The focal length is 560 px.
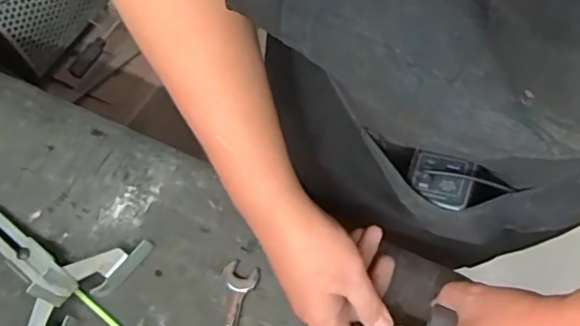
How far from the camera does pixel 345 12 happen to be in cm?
23.3

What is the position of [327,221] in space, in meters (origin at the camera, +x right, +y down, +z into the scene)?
(0.031, 0.046, 0.439)

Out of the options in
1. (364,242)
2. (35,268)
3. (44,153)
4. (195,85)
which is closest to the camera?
(195,85)

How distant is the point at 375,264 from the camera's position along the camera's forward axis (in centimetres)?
49.3

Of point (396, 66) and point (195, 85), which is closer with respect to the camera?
point (396, 66)

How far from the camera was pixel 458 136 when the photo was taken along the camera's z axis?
0.885 ft

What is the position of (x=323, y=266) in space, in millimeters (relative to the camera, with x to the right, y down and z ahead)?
(28, 81, 434)

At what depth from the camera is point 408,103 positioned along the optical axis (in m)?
0.265

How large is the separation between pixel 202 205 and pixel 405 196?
0.231 metres

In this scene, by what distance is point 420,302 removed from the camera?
50.6 cm

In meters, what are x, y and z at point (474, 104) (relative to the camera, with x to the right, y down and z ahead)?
(0.085, -0.026, 0.251)

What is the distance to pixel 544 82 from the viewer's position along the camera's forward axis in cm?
19.1

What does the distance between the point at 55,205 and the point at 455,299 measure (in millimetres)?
405

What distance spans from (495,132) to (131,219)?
0.413 metres

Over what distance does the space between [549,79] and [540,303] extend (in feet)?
0.814

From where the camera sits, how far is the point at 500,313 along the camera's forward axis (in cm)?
39.5

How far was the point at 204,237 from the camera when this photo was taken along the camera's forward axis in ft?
1.830

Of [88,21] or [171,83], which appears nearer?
[171,83]

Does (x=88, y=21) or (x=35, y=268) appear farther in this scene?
(x=88, y=21)

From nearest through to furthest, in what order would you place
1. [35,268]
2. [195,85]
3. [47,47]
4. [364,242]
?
[195,85]
[364,242]
[35,268]
[47,47]

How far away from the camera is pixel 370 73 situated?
0.849 feet

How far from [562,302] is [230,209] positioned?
1.055ft

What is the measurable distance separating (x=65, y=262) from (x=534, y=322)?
1.367 feet
